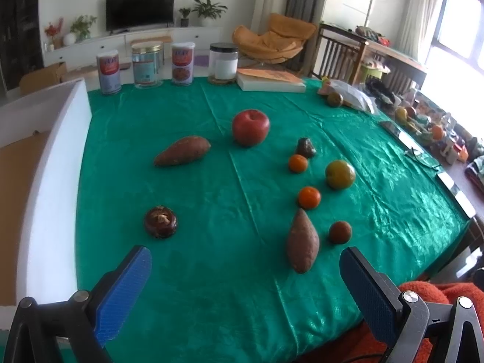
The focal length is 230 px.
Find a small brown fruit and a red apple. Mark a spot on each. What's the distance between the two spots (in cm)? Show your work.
Small brown fruit: at (339, 232), depth: about 27.0 cm
Red apple: at (250, 127), depth: about 37.6 cm
Difference across the image: about 19.3 cm
Depth difference = 37.6 - 27.0 = 10.6 cm
Straight-line distance = sqrt(difference across the image^2 + depth difference^2) = sqrt(19.3^2 + 10.6^2) = 22.0 cm
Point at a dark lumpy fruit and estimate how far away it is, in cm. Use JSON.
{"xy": [306, 147], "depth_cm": 39.5}
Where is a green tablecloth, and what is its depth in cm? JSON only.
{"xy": [210, 270], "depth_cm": 23.9}
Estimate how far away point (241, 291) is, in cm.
22.5
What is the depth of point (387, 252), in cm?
27.8
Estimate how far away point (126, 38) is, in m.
2.030
